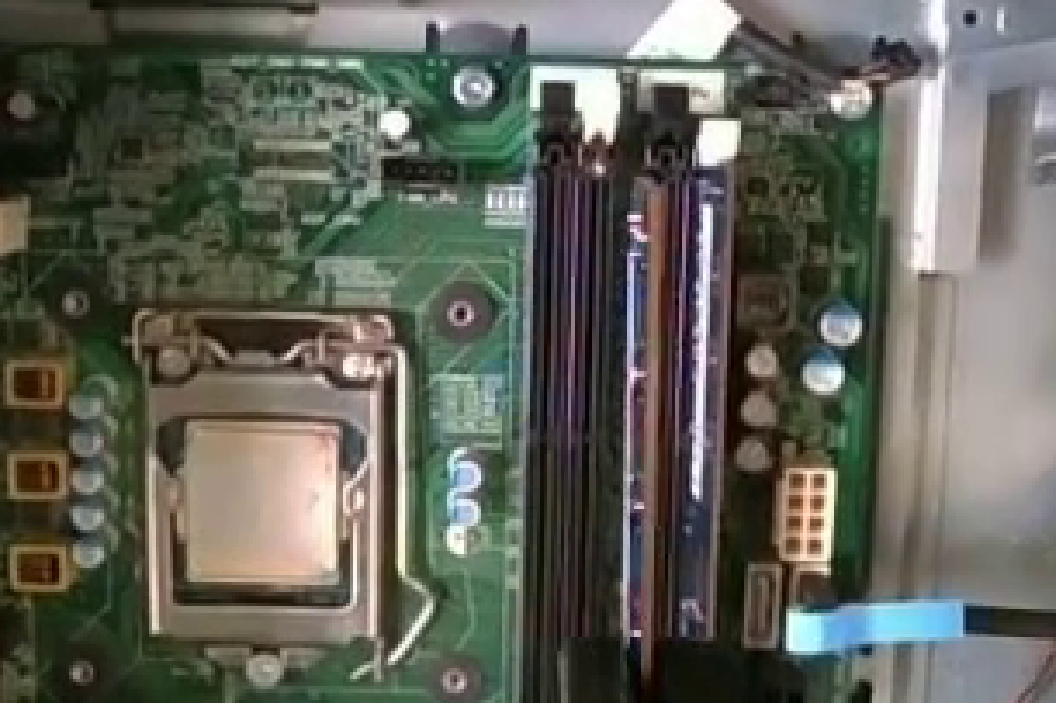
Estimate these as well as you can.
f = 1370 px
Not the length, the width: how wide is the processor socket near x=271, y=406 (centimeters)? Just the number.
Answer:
4.8
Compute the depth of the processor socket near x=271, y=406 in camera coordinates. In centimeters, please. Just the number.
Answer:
26.5
